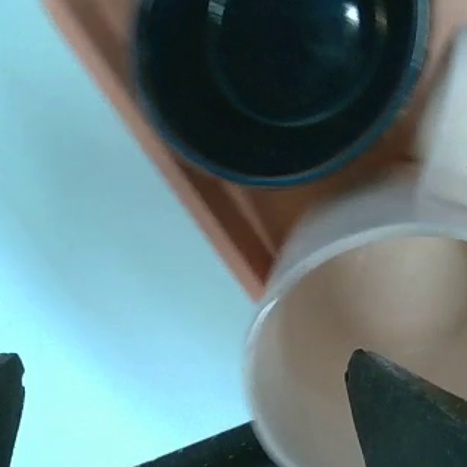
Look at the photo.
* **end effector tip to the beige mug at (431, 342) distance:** 13 cm.
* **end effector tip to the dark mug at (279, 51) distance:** 12 cm.
